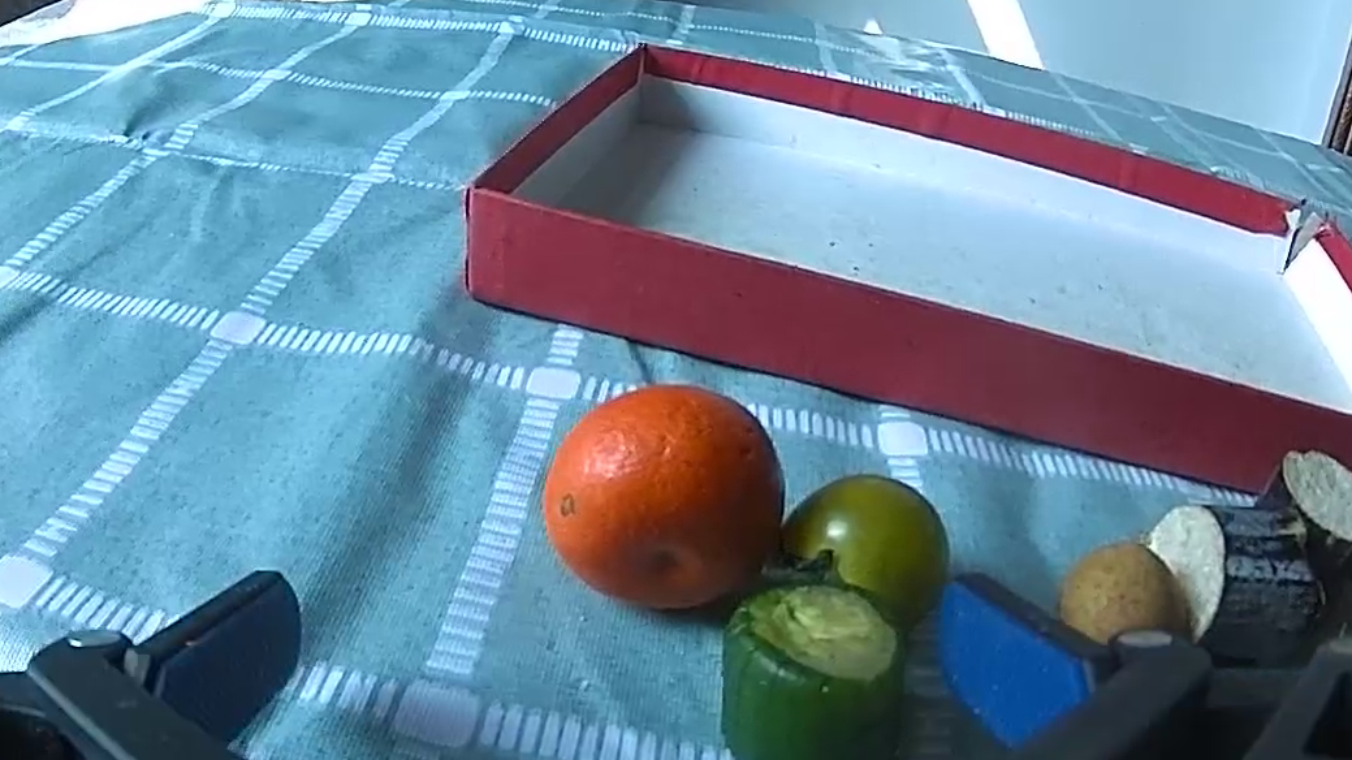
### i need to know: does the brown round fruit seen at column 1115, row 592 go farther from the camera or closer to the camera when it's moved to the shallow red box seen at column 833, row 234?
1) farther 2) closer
1

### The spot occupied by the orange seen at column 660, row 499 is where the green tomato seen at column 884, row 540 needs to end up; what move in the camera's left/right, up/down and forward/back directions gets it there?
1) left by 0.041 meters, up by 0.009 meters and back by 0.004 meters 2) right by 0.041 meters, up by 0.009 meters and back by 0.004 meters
1

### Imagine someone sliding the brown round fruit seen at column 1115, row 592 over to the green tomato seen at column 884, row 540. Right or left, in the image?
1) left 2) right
1

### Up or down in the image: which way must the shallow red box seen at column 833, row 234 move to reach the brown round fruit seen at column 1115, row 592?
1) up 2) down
2

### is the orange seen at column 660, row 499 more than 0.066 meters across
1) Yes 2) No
2

